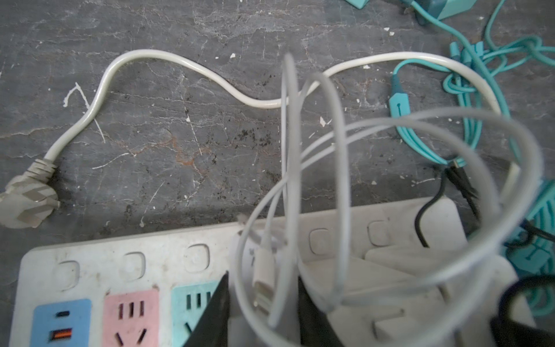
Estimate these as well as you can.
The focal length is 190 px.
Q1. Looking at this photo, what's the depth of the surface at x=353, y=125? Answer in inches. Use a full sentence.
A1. The z-distance from the camera to the surface at x=353, y=125 is 6.8 inches.

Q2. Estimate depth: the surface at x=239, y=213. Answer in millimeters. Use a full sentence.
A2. The range from the camera to the surface at x=239, y=213 is 165 millimeters.

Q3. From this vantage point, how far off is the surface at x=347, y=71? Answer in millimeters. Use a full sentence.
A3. From the lens, the surface at x=347, y=71 is about 198 millimeters away.

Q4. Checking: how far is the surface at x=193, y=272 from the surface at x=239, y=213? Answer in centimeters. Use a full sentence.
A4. The surface at x=193, y=272 and the surface at x=239, y=213 are 5.3 centimeters apart.

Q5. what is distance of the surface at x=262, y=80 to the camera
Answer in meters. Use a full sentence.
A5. The depth of the surface at x=262, y=80 is 0.193 meters.

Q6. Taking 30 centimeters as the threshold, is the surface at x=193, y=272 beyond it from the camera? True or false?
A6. false

